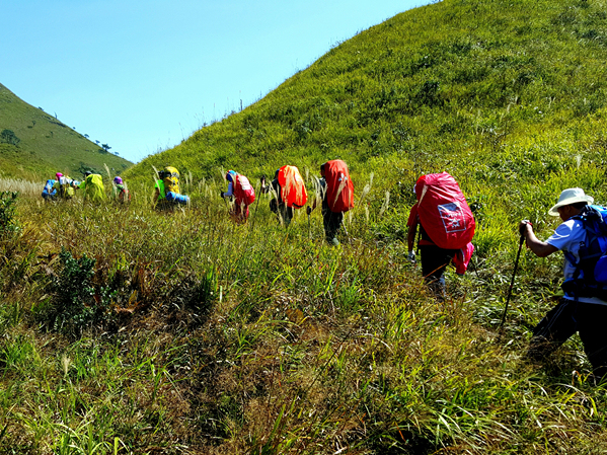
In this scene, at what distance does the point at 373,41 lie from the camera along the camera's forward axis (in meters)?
21.4

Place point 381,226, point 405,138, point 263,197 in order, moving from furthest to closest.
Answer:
1. point 405,138
2. point 263,197
3. point 381,226

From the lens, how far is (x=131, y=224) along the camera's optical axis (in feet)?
14.1

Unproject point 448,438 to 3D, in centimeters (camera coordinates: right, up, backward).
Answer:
(90, -132, -227)

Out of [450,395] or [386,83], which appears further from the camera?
[386,83]

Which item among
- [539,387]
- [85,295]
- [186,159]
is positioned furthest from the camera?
[186,159]

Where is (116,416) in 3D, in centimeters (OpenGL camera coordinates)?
(-118, -119, -213)

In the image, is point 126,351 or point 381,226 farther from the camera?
point 381,226

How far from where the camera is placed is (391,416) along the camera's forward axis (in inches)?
91.2

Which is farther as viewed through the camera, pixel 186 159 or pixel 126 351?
pixel 186 159

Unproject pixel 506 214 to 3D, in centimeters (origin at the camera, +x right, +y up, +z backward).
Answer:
(350, 23, -638)

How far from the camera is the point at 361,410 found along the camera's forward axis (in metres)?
2.38

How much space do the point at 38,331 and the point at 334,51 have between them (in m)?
23.7

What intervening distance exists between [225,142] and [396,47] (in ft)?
36.2

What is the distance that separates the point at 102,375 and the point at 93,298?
974 mm

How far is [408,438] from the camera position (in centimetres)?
230

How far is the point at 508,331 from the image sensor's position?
13.2ft

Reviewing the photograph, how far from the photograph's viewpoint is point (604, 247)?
9.88 ft

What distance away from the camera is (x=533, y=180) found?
7.43m

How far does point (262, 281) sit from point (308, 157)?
32.8 ft

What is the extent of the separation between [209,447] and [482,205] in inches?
239

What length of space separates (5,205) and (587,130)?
469 inches

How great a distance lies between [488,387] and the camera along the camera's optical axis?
256 cm
